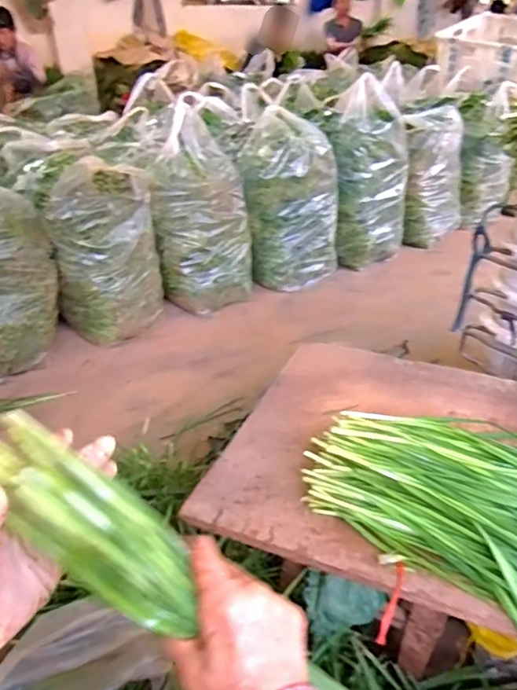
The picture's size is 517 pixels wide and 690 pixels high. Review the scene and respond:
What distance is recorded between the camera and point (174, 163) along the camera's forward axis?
1.516 m

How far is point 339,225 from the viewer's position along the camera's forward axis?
6.285ft

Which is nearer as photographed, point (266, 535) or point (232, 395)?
point (266, 535)

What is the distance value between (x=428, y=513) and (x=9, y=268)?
121.6cm

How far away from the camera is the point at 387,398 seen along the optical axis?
783 millimetres

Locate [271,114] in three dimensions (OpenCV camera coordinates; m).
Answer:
(0.042, -0.740, 1.723)

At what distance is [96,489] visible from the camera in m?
0.355

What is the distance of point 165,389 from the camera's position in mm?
1401

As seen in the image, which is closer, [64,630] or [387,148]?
[64,630]

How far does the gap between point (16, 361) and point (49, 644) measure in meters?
0.933

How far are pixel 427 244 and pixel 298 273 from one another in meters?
0.663

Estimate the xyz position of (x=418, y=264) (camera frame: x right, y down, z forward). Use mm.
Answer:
(621, -313, 2087)

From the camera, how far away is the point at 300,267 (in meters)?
1.823

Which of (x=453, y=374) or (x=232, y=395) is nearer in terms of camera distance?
(x=453, y=374)

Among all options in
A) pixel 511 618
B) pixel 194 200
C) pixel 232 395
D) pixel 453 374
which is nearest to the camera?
pixel 511 618

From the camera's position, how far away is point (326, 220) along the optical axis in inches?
70.68

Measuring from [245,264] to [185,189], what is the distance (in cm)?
31.1

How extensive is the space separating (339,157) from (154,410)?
108.0 cm

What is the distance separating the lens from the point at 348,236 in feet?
6.357

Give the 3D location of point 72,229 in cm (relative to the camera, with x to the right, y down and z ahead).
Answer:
(-48.7, -30.2, 140.9)

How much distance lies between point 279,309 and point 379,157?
61.7 cm

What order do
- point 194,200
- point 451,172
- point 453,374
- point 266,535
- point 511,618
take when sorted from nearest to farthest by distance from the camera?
point 511,618
point 266,535
point 453,374
point 194,200
point 451,172

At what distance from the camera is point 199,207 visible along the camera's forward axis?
160.6 centimetres
